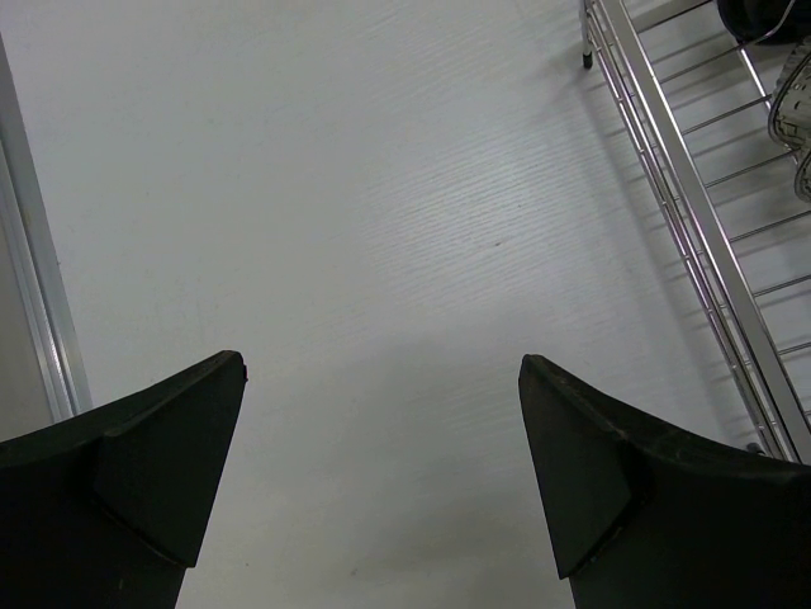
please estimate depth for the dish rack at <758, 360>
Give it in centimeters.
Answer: 17.5
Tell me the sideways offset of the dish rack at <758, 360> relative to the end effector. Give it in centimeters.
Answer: right by 13.4
